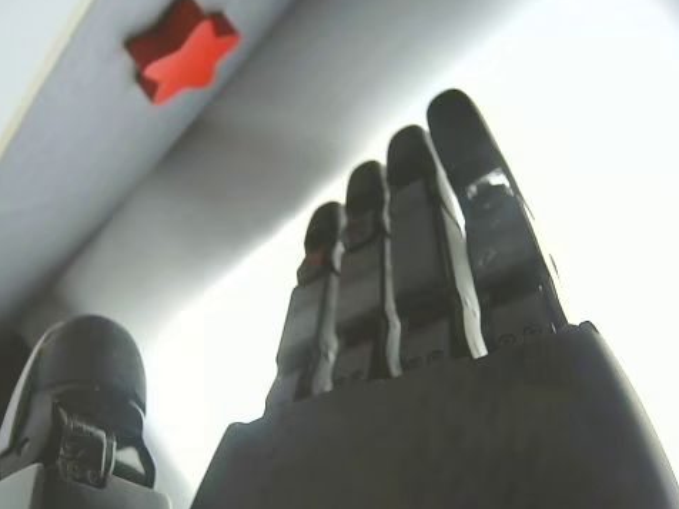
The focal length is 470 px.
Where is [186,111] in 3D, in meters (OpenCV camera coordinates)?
(-0.109, -0.100, 0.345)

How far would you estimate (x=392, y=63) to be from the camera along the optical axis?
1.027 feet

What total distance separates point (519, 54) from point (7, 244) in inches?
13.89

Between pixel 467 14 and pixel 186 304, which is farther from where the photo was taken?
pixel 186 304

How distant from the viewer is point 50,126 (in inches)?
9.51

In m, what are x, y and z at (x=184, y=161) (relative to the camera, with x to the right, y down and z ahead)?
(-0.124, -0.073, 0.384)

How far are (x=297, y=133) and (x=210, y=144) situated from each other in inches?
2.90

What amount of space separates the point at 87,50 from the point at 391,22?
6.96 inches

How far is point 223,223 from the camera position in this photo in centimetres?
38.7

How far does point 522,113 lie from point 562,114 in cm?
2.2

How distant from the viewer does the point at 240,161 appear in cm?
37.0

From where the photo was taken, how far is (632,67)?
0.909ft

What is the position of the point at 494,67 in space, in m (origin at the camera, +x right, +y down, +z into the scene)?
(0.092, -0.111, 0.298)

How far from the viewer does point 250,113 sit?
35.5 centimetres

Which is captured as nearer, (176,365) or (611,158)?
(611,158)

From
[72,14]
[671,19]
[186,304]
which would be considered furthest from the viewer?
[186,304]

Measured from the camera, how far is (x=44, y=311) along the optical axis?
485mm

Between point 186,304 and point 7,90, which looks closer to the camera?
point 7,90

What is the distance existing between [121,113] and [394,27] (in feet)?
0.56

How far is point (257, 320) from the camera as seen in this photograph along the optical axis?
0.40 m

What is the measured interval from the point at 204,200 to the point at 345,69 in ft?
0.49

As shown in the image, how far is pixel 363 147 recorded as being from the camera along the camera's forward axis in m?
0.34

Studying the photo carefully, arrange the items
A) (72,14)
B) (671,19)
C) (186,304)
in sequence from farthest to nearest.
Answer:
(186,304) → (671,19) → (72,14)
